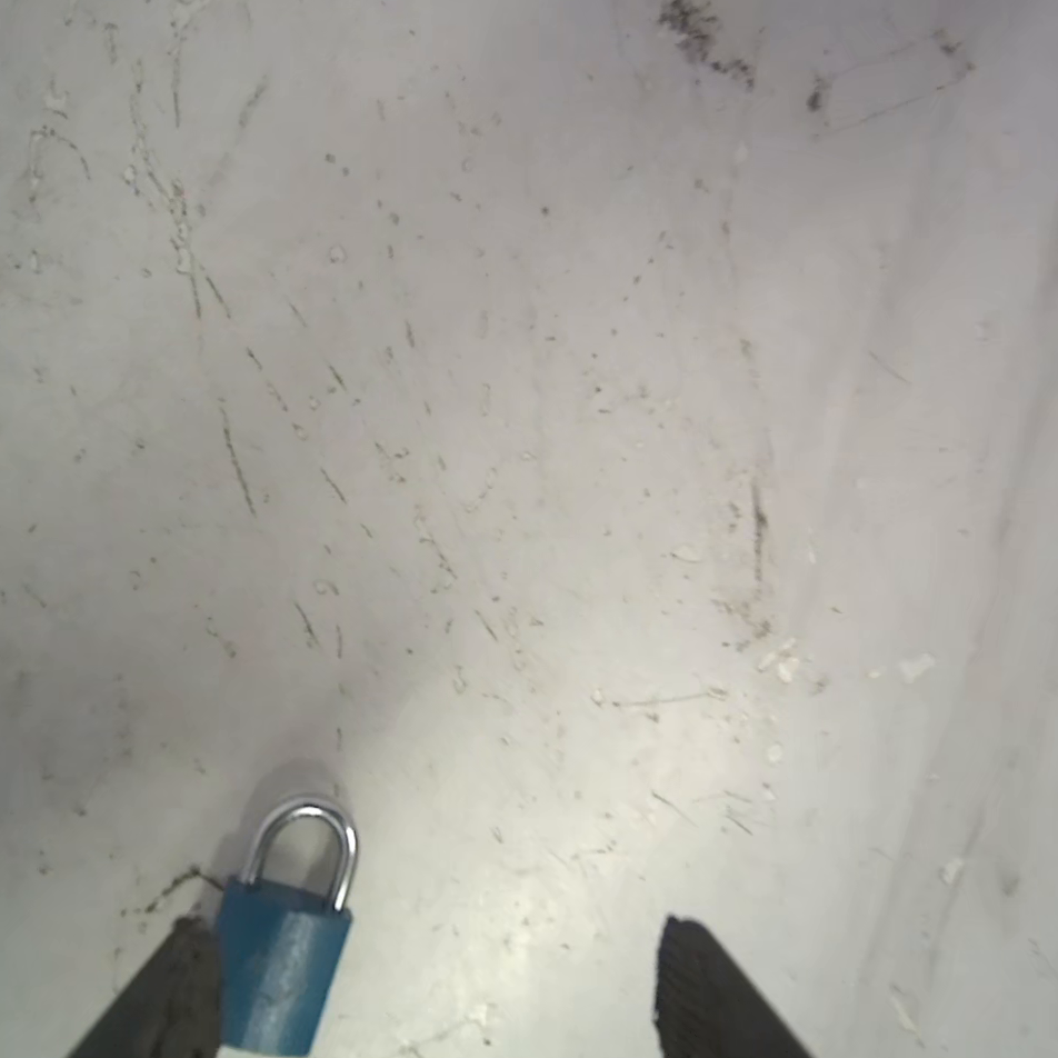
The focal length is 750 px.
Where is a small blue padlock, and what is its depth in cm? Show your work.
Pixel: (279, 927)
Edge pixels: (221, 907), (345, 941)
Span in the image = sqrt((345 - 221)^2 + (941 - 907)^2) = 129 px
Actual span ≈ 2.4 cm
Depth = focal length * actual span / span in the image = 750 * 2.4 / 129 = 14.0 cm
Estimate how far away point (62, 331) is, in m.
0.142
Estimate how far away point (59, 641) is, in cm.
14.0
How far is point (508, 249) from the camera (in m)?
0.163
